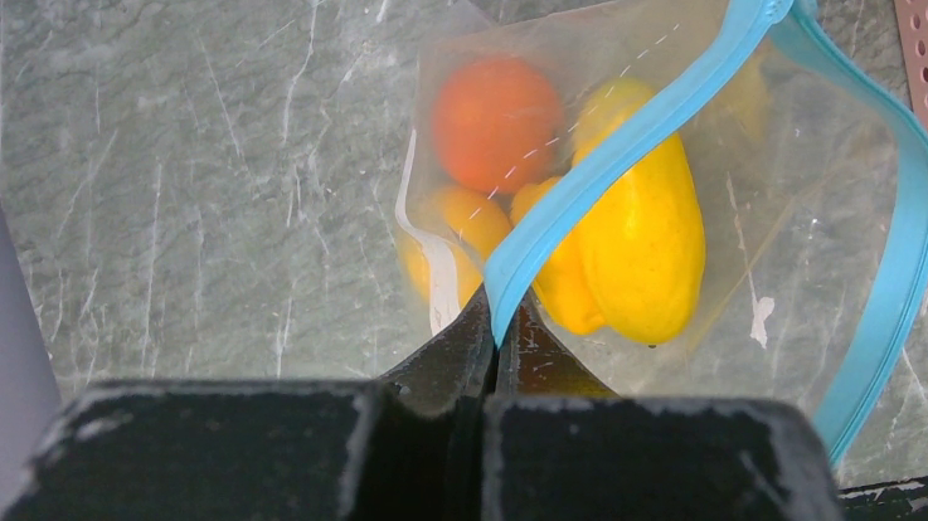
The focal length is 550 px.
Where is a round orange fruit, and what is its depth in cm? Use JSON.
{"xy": [496, 111], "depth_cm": 34.0}
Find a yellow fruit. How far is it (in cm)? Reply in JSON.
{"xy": [563, 291], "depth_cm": 28.2}
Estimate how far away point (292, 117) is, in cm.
36.4
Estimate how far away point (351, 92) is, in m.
0.358
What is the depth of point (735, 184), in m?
0.338
